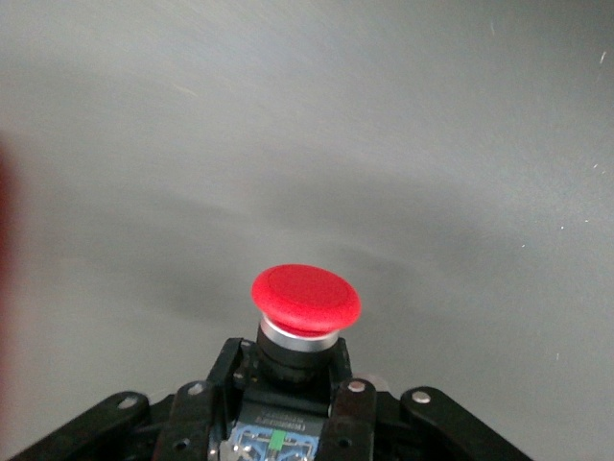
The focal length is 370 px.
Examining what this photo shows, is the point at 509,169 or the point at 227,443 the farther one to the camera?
the point at 509,169

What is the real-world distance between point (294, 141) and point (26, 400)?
300 millimetres

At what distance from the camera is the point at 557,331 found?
252 millimetres

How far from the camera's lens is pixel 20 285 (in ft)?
0.863

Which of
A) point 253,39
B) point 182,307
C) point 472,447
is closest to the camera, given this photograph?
point 472,447

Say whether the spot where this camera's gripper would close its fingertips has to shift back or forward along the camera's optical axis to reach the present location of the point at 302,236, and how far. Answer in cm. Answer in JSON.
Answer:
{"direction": "forward", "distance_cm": 7.5}

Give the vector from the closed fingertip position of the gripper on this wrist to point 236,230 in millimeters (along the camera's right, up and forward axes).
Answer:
(-37, 65, 77)

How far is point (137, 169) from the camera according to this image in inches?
9.12

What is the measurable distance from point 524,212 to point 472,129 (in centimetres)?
6.2

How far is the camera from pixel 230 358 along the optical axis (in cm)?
14.1

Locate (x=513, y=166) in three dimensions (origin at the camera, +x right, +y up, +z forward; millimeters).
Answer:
(121, 40, 219)

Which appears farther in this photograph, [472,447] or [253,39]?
[253,39]

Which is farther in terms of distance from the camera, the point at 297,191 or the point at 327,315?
the point at 297,191

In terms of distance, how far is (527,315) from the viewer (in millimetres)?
249

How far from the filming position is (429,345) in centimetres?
26.0

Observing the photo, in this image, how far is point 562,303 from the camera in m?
0.245

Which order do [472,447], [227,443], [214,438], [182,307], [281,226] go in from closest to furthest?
1. [472,447]
2. [214,438]
3. [227,443]
4. [281,226]
5. [182,307]

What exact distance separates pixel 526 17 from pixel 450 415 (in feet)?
0.665

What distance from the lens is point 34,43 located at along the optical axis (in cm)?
21.1

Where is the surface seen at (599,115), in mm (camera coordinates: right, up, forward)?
(163, 67, 207)

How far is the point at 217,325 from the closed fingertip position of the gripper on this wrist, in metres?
0.115

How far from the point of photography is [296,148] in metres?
0.222

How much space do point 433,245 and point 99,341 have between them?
9.83 inches

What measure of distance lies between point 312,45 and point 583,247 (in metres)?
0.207

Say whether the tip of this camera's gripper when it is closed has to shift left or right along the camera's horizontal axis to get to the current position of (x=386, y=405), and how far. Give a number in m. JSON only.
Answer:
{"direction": "right", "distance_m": 0.034}

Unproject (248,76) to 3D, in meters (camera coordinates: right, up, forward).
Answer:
(-0.035, 0.090, 0.211)

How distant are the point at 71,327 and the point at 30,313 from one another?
0.031 metres
